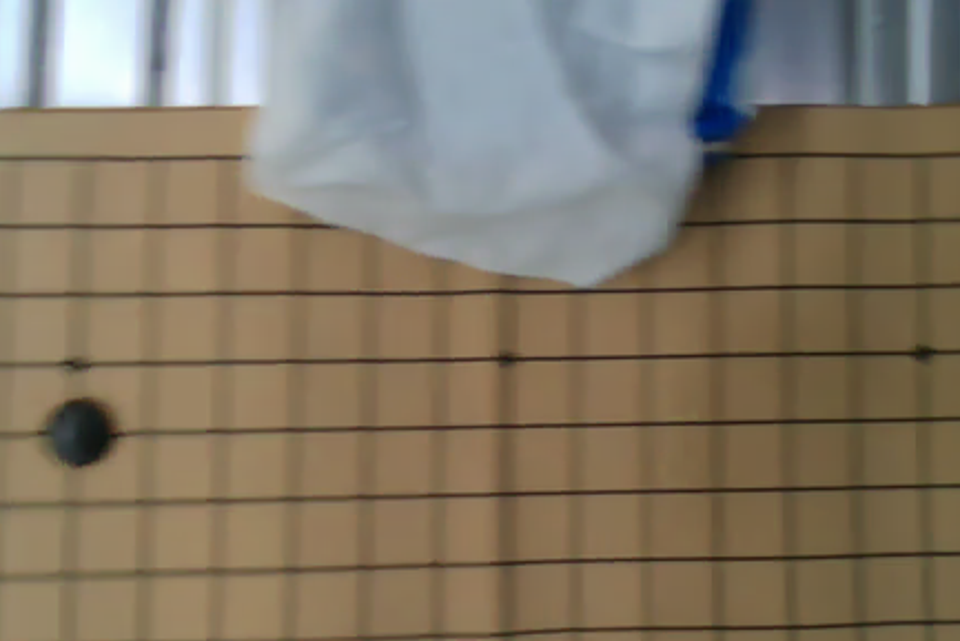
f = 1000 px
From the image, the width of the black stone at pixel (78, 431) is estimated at 21 millimetres.
